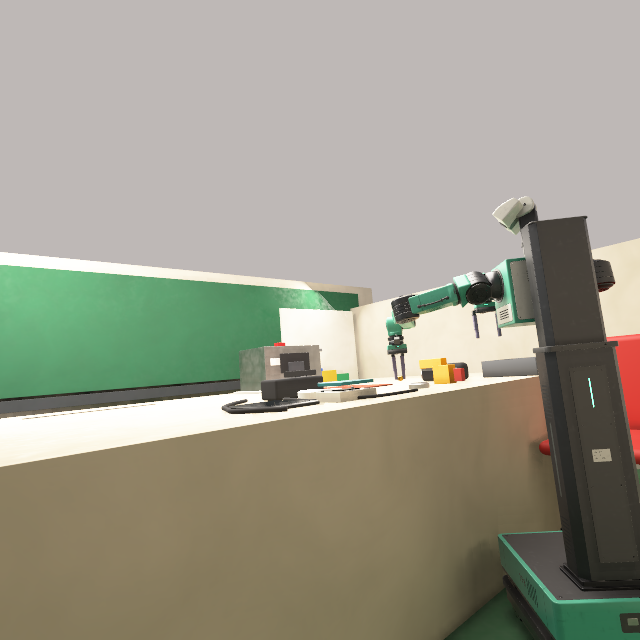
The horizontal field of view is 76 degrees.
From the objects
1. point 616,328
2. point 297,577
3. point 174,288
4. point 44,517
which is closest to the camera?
point 44,517

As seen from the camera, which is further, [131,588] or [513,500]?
[513,500]

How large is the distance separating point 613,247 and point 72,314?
13.436 feet

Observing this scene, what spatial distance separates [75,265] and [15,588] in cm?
309.1

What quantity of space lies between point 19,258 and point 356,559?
10.505 feet

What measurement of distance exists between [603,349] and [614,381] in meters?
0.09

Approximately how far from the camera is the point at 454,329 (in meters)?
3.95

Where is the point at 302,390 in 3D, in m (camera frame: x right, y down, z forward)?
(-0.074, 0.299, 1.721)

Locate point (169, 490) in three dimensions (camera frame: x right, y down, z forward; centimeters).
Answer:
(-30.3, 34.3, 81.6)

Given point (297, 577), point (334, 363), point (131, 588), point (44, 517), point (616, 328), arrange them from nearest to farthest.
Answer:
point (44, 517) < point (131, 588) < point (297, 577) < point (616, 328) < point (334, 363)

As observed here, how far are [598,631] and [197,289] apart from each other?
3.54m

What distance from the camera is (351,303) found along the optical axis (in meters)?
5.11

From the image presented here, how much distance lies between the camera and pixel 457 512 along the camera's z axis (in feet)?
4.61

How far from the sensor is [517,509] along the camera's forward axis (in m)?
1.66

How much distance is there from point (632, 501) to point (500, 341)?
2663 millimetres

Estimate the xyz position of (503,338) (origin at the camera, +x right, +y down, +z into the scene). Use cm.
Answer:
(162.0, 16.3, 358.1)

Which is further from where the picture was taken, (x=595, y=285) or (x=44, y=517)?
(x=595, y=285)

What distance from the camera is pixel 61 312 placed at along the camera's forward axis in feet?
10.16

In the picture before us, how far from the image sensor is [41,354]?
2.98 meters

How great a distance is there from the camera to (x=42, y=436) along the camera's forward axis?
1.07m

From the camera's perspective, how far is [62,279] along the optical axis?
10.277ft

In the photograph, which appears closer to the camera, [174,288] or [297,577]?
[297,577]

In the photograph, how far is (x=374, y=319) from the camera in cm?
476.3
